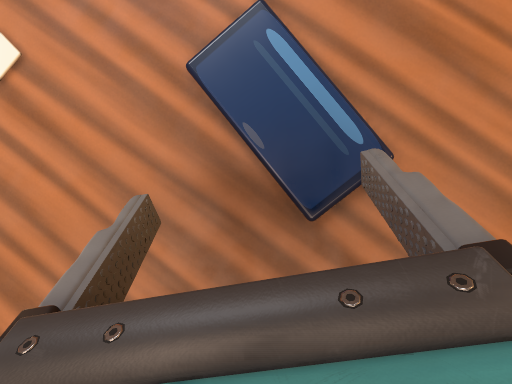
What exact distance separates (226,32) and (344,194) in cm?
14.1

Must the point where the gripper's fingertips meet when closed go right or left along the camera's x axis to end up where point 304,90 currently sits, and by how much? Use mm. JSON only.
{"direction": "right", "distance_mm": 34}

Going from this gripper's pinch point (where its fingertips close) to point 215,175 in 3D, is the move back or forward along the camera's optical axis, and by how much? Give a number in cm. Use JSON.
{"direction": "forward", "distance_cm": 6.2}

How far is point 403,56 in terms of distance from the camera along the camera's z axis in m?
0.20

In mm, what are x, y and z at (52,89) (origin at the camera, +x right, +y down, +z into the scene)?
(-162, -81, 229)

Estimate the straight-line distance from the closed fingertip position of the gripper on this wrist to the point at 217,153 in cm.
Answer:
7.3

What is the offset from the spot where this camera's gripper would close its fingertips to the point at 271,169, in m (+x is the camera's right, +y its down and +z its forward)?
(0.012, -0.014, 0.049)

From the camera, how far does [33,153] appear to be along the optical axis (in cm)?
23.1

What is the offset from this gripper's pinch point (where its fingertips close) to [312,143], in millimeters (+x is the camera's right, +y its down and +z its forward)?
(40, -32, 46)

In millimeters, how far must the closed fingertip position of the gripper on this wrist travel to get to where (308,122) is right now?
75

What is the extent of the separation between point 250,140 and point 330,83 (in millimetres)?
67

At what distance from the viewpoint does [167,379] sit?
0.05 meters

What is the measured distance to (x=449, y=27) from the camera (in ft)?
0.64

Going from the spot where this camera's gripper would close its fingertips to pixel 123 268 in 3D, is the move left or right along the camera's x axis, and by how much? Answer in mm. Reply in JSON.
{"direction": "left", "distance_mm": 54}

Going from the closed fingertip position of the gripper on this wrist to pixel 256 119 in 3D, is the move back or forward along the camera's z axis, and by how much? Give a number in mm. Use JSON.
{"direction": "forward", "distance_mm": 50}

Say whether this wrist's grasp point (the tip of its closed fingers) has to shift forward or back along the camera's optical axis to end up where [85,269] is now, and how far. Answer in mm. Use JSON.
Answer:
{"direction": "back", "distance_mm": 48}

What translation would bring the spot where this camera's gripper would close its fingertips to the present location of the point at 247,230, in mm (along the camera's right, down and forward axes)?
(-5, 30, 60)

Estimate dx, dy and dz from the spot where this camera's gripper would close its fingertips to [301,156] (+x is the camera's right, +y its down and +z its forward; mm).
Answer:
(33, -23, 46)

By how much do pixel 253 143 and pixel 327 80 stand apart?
0.217 ft

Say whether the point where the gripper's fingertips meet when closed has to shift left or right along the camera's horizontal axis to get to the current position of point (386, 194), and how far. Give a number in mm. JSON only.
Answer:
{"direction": "right", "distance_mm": 53}
